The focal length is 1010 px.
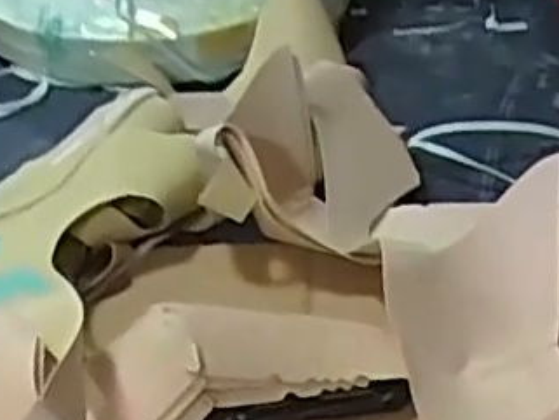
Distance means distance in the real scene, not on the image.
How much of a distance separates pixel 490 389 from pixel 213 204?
143mm

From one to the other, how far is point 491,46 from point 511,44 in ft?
0.039

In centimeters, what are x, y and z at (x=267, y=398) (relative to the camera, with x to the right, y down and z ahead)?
(-0.4, 6.5, 34.6)

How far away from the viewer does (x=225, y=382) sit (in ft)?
1.117

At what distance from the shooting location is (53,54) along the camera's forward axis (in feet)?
2.009

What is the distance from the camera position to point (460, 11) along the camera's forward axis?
668 mm

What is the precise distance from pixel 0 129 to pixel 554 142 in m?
0.297

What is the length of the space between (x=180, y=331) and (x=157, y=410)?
0.092 feet

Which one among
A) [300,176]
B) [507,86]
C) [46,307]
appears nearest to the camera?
[46,307]

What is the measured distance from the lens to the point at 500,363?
0.364 m

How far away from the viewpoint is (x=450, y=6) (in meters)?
0.675

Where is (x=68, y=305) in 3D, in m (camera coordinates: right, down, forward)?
(-0.071, 0.033, 0.349)

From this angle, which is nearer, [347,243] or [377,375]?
[377,375]

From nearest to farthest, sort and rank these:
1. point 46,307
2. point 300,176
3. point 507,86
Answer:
point 46,307, point 300,176, point 507,86

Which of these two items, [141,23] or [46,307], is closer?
[46,307]

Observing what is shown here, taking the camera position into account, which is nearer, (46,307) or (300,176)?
(46,307)

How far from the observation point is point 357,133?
19.09 inches

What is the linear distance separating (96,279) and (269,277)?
7.2 centimetres

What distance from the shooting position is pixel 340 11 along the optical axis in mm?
654

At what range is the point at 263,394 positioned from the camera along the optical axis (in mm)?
346

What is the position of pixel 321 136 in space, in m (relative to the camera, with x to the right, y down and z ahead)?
(0.020, -0.034, 0.475)

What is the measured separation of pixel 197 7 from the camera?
590mm

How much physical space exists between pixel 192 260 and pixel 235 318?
0.095 m
